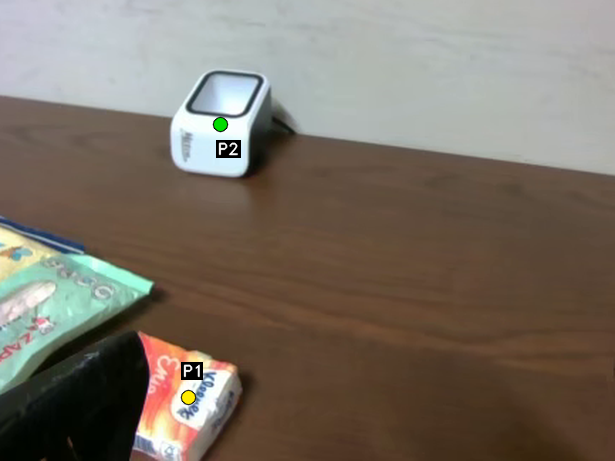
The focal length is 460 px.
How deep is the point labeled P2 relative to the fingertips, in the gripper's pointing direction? 38.0 cm
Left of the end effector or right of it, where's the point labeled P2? left
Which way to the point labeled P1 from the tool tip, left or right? left
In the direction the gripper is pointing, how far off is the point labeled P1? 10.4 cm
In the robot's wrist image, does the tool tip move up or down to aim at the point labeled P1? down
